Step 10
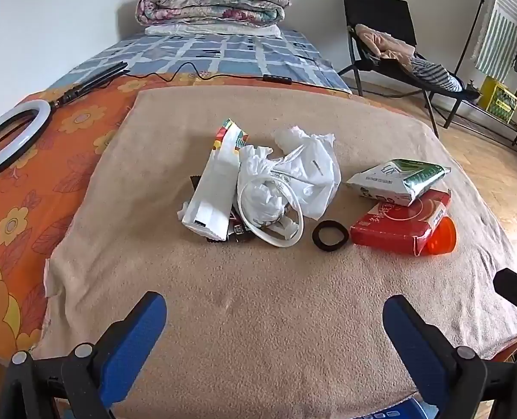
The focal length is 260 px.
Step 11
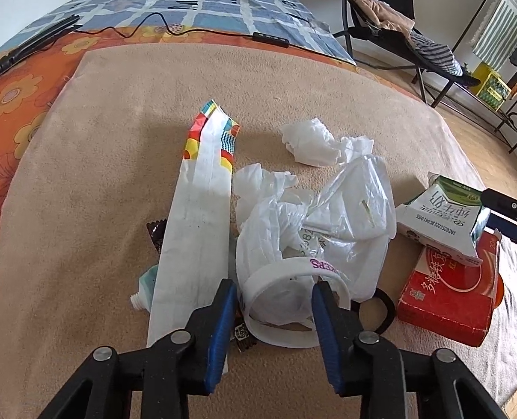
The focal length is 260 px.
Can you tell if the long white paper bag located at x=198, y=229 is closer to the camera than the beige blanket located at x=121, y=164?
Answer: Yep.
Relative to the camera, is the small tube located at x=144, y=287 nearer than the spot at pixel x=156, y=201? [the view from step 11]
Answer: Yep.
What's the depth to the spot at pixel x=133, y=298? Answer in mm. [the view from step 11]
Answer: 131 mm.
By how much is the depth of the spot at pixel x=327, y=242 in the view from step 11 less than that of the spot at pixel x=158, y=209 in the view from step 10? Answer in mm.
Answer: 123 mm.
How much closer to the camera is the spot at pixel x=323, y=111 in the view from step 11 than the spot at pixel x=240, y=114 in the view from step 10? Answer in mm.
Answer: 124 mm.
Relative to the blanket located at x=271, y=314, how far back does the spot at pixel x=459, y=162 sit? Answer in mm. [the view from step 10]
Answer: 922 mm.
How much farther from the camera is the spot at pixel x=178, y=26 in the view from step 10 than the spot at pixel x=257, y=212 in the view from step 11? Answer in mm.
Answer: 885 mm.
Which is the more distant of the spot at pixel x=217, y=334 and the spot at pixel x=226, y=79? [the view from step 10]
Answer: The spot at pixel x=226, y=79.
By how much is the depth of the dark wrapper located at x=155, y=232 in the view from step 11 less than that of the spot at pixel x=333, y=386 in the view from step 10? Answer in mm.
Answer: 23 mm.
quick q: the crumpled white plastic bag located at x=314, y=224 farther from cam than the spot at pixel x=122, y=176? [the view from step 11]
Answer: Nope.
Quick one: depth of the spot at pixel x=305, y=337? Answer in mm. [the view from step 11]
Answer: 146 mm.
